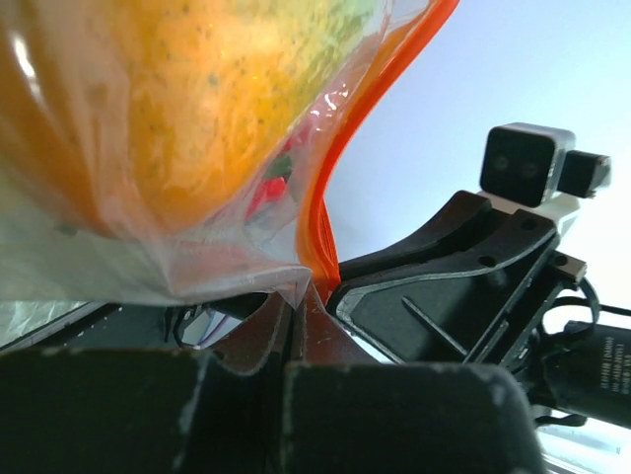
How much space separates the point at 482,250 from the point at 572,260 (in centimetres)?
4.8

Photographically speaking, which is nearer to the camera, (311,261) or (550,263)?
(311,261)

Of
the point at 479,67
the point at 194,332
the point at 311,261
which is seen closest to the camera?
the point at 311,261

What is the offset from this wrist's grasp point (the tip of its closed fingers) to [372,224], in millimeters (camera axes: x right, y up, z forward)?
(115, 46, 578)

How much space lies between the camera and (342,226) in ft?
2.422

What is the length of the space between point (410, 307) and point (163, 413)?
145 millimetres

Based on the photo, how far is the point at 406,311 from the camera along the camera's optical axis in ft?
0.543

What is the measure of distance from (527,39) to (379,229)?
388mm

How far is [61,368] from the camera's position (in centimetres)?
3.2

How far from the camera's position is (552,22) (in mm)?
593

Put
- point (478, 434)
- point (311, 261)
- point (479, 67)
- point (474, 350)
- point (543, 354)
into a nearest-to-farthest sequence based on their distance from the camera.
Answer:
1. point (478, 434)
2. point (311, 261)
3. point (474, 350)
4. point (543, 354)
5. point (479, 67)

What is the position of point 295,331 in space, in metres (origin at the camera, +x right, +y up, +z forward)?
(-0.005, -0.022, 0.093)

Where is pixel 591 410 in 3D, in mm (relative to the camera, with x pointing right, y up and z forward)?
(160, -99, 221)

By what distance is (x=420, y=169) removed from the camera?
0.685 meters

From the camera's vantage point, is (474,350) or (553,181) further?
(553,181)

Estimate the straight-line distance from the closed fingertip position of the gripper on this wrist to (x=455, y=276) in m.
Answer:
0.070

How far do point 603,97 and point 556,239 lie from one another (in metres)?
0.585

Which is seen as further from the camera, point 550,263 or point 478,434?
point 550,263

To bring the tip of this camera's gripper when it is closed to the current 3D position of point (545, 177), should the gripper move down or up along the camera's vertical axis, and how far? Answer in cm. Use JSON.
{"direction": "up", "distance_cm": 5.2}

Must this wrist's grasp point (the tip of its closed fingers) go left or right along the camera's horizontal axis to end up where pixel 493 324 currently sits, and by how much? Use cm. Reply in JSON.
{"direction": "right", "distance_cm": 9.1}

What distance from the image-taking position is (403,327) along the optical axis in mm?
167

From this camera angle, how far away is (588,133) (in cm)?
62.3

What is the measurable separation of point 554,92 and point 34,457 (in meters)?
0.760

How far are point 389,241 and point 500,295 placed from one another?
0.548 meters

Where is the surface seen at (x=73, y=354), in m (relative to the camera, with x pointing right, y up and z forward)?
(-0.021, -0.010, 0.033)

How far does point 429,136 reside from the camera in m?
0.668

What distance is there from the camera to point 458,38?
2.037 ft
